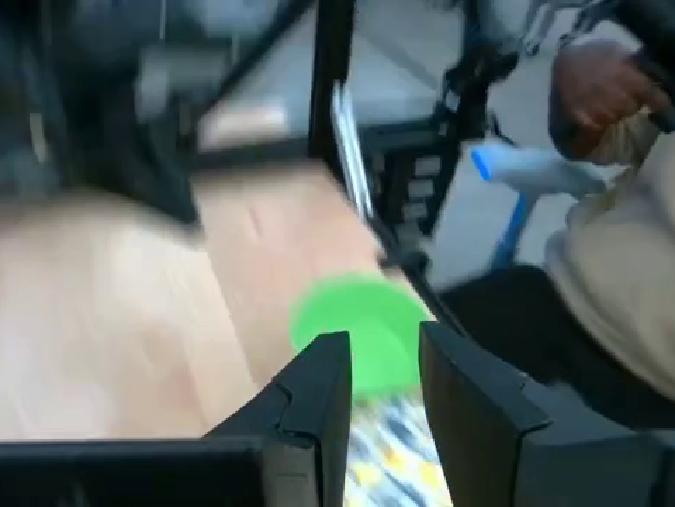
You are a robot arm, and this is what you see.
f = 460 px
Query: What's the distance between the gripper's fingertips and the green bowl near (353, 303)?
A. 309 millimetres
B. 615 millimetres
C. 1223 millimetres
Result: A
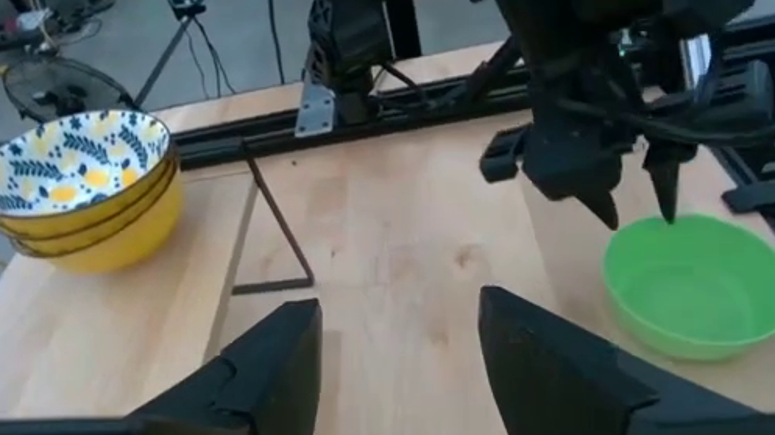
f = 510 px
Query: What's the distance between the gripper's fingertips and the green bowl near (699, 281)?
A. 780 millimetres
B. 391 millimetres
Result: B
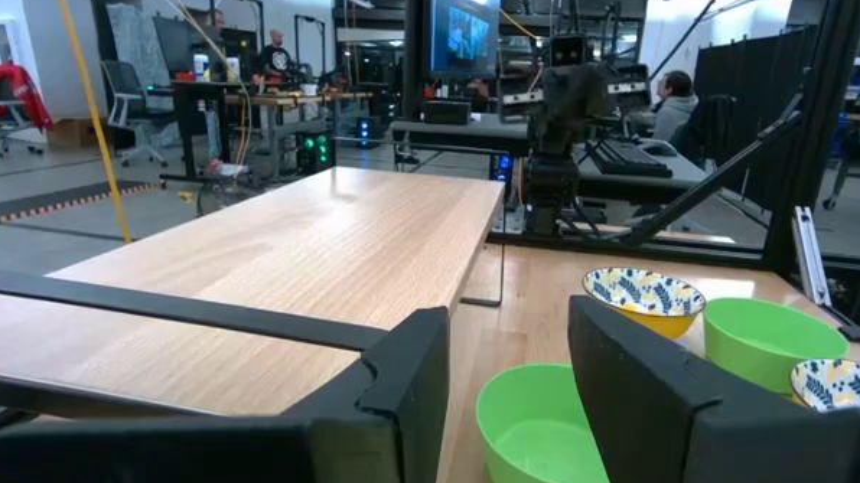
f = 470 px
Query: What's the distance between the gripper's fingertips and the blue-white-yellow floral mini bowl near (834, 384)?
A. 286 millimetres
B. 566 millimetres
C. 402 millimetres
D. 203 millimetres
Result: C
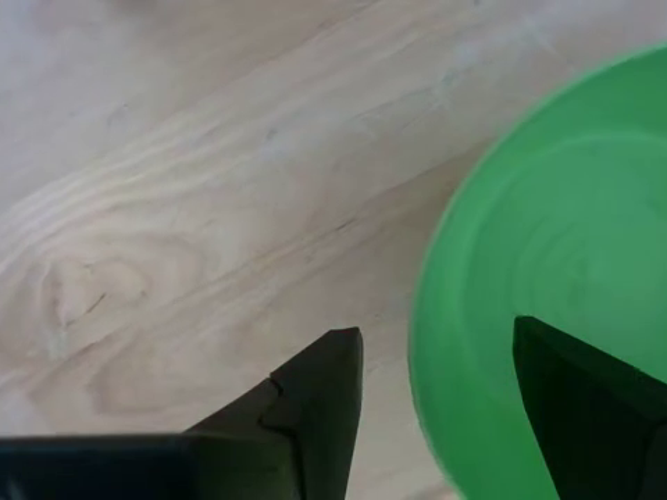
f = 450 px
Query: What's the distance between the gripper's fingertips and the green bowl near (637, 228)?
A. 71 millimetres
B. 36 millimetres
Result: A
